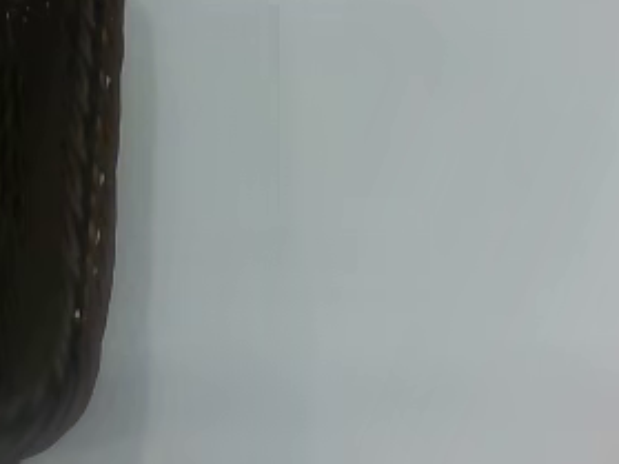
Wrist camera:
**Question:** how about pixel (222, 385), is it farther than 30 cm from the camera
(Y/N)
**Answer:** Y

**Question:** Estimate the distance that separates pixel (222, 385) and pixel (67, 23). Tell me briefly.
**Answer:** About 15.3 cm.

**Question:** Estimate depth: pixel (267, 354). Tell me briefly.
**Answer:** Looks like 51.7 cm.

